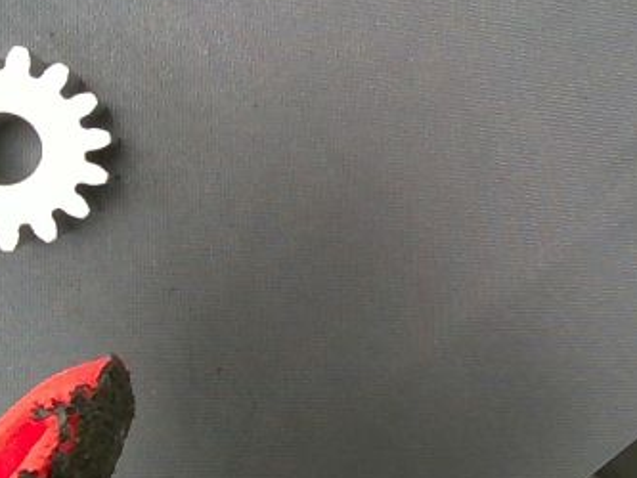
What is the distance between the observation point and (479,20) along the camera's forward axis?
198mm

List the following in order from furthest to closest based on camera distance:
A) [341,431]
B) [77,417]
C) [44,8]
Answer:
[341,431], [44,8], [77,417]

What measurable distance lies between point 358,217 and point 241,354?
4.6 centimetres

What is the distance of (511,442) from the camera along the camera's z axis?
21.1 cm

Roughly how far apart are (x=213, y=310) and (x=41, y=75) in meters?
0.068

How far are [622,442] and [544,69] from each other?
11.5 centimetres

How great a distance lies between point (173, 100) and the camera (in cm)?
18.4

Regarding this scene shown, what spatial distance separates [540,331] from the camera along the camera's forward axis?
8.27 inches

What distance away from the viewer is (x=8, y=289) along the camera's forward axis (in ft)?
0.594

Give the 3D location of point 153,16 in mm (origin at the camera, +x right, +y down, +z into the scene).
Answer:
(-39, -53, 181)

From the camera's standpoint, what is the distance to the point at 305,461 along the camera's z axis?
200 millimetres

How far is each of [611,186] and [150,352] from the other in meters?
0.136

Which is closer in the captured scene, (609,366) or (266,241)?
(266,241)

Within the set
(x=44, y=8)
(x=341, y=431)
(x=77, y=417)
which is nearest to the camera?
(x=77, y=417)

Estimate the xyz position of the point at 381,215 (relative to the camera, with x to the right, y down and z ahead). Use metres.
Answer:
(0.017, -0.006, 0.198)

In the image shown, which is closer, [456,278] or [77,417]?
[77,417]

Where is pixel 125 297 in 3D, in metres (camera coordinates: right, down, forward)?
(-0.046, 0.014, 0.187)

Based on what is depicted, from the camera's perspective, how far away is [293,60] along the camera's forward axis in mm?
189

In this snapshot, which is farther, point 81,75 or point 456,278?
point 456,278

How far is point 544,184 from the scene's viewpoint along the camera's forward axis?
0.677 feet

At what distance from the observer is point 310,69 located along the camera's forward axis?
0.190 meters

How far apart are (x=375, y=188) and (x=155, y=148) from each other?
0.056 metres

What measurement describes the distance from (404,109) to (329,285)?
0.051 metres
